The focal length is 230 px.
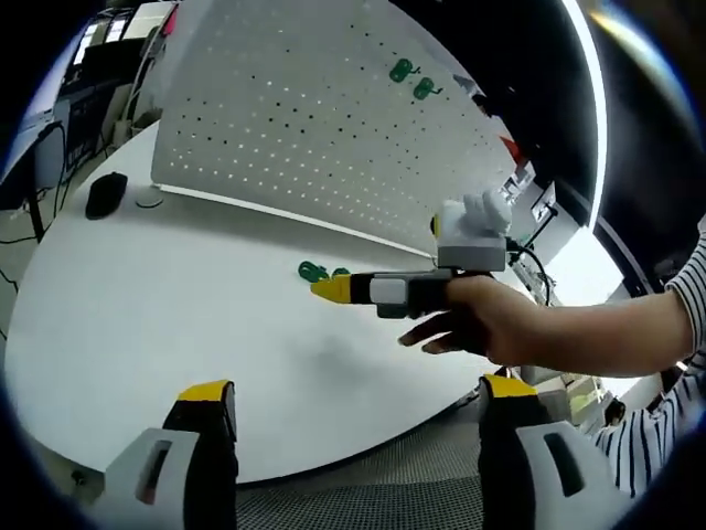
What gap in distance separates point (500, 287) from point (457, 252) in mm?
47

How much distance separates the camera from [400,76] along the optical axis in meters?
0.255

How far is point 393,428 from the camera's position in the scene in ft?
0.729

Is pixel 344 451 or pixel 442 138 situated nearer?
pixel 344 451

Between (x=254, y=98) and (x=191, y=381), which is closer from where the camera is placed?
(x=191, y=381)

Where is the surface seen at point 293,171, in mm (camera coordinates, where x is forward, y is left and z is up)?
(337, 96, 160)

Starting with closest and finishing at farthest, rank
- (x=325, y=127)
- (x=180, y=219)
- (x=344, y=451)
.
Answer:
(x=344, y=451) < (x=180, y=219) < (x=325, y=127)

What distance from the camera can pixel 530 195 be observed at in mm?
4006

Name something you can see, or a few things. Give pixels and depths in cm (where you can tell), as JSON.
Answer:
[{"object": "pegboard", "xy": [298, 133], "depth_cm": 29.1}, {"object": "dark mouse", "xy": [105, 195]}, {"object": "hooks", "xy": [312, 271], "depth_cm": 31.2}]

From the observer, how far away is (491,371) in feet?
1.356

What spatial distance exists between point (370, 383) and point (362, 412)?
0.132 ft

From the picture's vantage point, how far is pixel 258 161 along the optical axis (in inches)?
11.94

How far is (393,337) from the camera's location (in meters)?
0.333

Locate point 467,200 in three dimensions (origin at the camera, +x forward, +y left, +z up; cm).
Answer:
(17.4, -9.5, 6.1)

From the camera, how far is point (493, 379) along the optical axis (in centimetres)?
8.7

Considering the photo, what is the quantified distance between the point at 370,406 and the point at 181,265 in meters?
0.270

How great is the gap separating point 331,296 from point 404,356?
0.170 m

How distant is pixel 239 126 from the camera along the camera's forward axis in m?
0.250
